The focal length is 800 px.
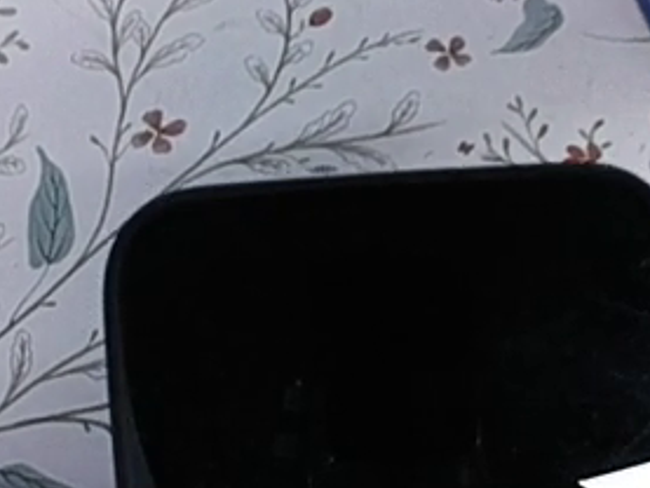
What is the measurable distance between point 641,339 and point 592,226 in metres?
0.014

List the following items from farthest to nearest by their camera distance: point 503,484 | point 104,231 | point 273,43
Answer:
1. point 273,43
2. point 104,231
3. point 503,484

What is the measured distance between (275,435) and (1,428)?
0.116 m

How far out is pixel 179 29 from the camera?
0.739 feet

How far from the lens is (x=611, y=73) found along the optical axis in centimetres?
21.5

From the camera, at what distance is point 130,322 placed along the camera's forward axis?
94 millimetres

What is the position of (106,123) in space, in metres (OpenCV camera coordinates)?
(-0.060, -0.033, 0.213)

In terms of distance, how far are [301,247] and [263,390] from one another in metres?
0.017

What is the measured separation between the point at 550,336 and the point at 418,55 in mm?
145

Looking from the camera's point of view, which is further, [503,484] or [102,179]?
[102,179]

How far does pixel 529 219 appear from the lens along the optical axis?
0.090m

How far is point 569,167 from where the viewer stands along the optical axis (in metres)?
0.091

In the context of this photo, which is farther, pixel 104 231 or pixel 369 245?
pixel 104 231

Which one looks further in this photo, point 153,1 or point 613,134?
point 153,1

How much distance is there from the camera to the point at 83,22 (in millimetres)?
228

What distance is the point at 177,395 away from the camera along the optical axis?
92mm

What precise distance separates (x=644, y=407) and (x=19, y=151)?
7.03 inches

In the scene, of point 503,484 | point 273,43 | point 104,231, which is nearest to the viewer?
point 503,484

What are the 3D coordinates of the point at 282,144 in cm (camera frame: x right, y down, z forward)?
(-1.1, -2.6, 20.8)

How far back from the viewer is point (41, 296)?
0.193 meters

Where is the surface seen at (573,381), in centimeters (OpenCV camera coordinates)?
(2.8, 1.6, 8.8)

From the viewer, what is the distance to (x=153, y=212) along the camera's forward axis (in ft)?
0.311

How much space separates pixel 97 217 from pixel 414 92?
9.0 cm
